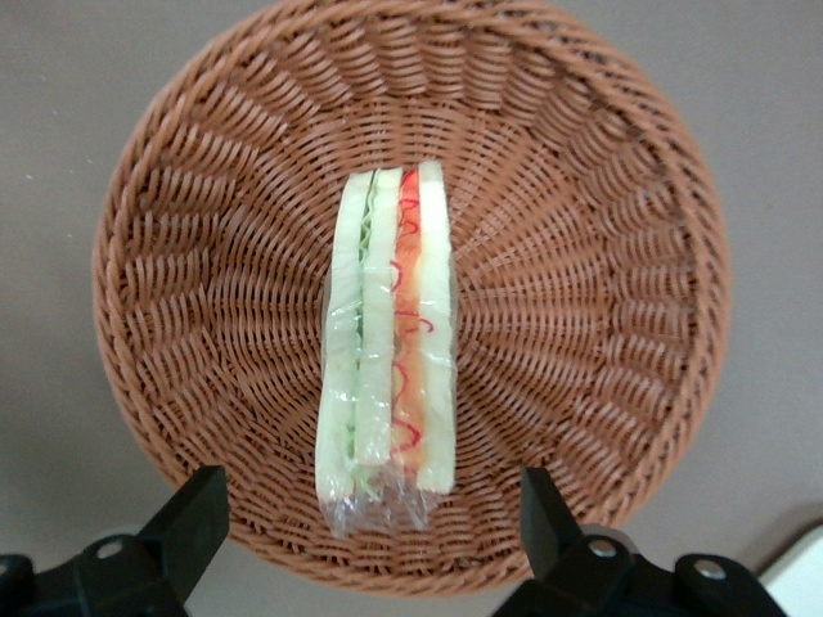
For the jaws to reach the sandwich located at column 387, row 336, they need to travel 2 mm to the right, 41 mm up and 26 mm forward.
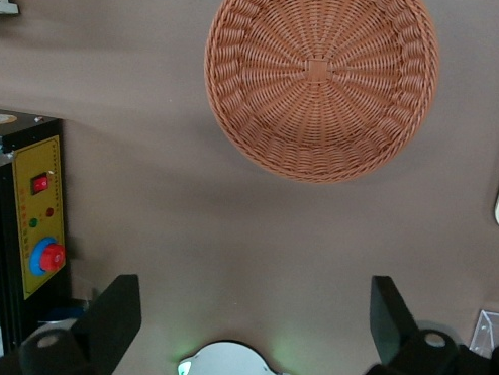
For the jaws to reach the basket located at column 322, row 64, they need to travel 62 mm to the right, 113 mm up and 388 mm forward.
